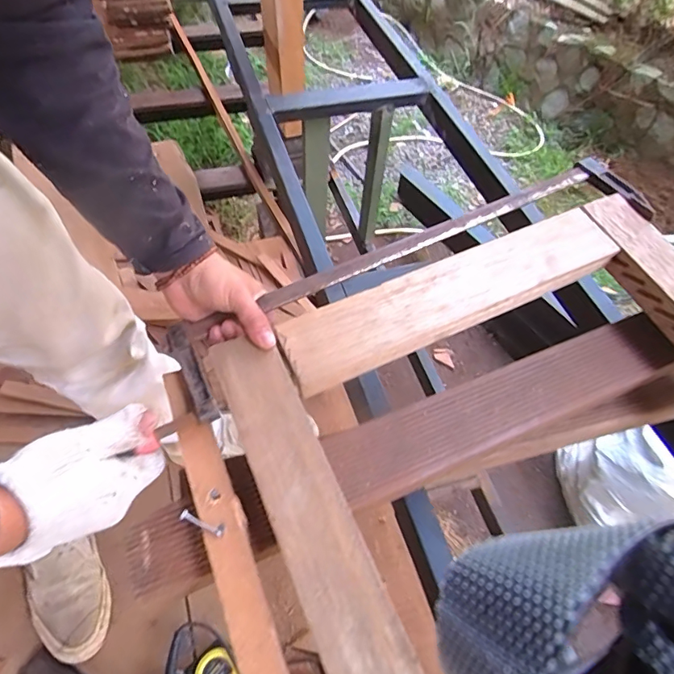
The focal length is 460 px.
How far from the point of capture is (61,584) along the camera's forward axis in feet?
2.347

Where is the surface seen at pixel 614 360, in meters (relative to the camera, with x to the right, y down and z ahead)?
(0.301, 0.026, 0.496)

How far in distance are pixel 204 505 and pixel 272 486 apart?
0.058 metres

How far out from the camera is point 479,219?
0.532m

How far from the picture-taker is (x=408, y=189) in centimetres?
205.3

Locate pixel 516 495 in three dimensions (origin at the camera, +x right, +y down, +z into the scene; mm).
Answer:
(635, 561, 1622)

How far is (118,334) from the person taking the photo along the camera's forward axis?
54.6cm

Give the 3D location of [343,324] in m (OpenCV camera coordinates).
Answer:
(0.006, -0.012, 0.450)

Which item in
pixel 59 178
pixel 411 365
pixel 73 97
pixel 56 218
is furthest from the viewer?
pixel 411 365

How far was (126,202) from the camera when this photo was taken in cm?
38.8

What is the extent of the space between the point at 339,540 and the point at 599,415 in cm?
32.7

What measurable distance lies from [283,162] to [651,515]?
1.267m

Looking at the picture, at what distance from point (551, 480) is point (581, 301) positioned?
46.60 inches

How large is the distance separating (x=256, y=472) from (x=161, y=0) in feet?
6.273

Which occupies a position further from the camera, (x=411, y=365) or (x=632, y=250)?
(x=411, y=365)

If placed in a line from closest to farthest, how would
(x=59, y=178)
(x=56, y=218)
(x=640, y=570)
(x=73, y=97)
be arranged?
(x=73, y=97) → (x=59, y=178) → (x=56, y=218) → (x=640, y=570)

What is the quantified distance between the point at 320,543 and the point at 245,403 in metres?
0.133

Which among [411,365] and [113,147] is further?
[411,365]

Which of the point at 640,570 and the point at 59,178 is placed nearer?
the point at 59,178

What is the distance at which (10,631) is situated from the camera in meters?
0.721

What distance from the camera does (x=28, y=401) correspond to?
921 millimetres

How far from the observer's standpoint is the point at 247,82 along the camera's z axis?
37.61 inches

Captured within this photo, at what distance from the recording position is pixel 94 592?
0.721 metres
